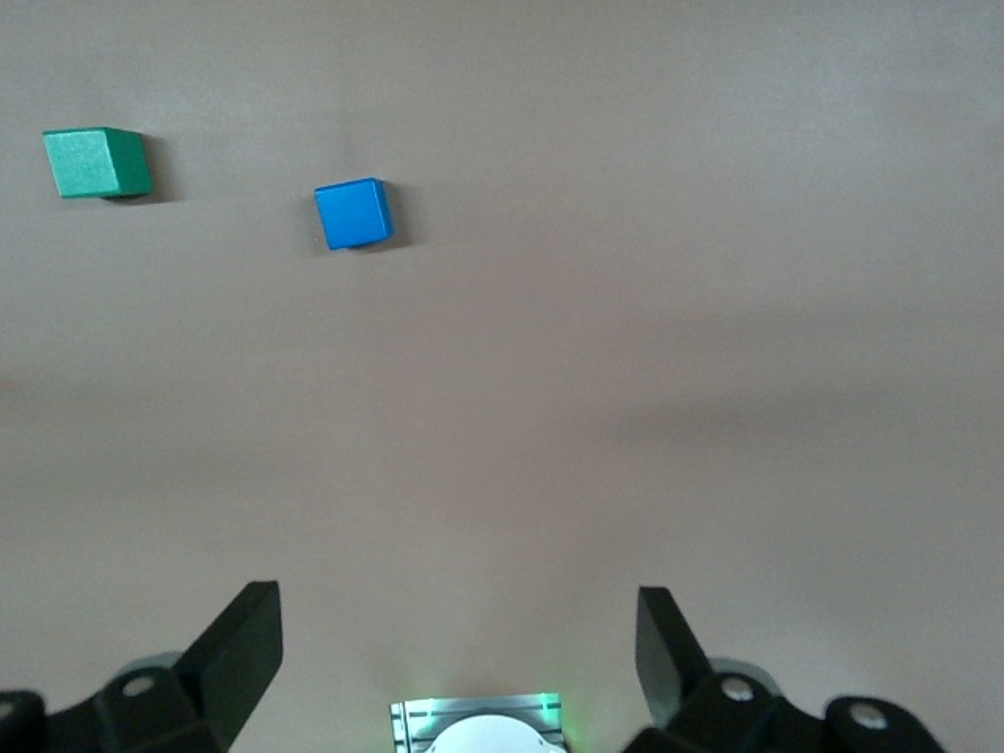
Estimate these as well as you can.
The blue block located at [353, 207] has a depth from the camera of 19 inches.
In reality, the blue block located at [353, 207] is 2 inches wide.
